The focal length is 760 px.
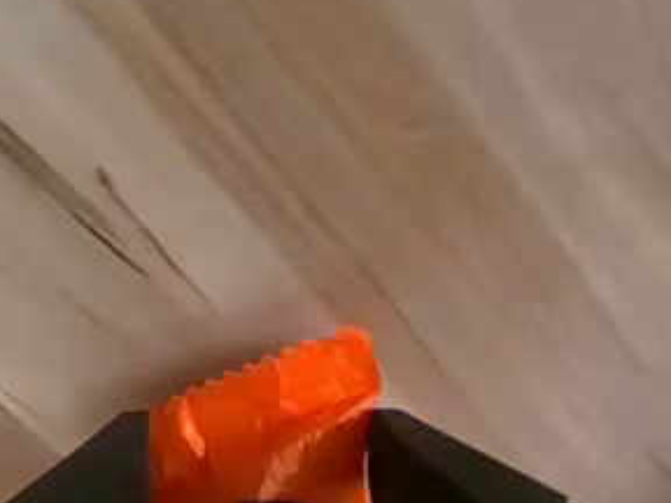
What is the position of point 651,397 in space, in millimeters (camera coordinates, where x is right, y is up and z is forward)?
(48, -23, 126)

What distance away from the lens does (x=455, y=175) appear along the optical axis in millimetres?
107

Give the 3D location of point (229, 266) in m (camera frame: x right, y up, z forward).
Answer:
(-0.016, -0.002, 0.111)

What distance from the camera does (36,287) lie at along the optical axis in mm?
110

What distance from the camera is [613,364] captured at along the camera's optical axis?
0.402 ft

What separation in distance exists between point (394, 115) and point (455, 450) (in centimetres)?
4.3

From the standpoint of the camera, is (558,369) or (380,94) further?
(558,369)

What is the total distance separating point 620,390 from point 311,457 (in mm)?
52

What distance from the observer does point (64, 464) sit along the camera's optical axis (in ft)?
0.263

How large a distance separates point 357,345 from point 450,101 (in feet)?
0.114

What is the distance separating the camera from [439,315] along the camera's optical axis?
11.7 centimetres

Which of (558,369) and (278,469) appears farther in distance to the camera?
(558,369)

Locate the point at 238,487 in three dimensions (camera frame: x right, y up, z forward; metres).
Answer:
(-0.013, -0.032, 0.100)

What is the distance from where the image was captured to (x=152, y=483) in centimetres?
9.5

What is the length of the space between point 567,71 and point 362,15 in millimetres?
27

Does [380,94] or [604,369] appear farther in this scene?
[604,369]

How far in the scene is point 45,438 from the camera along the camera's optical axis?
0.404 feet

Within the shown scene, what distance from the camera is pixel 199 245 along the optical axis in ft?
0.357

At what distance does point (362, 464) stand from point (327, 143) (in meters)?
0.046

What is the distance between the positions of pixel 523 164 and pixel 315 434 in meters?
0.045

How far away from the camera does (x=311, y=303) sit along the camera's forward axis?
0.376 feet
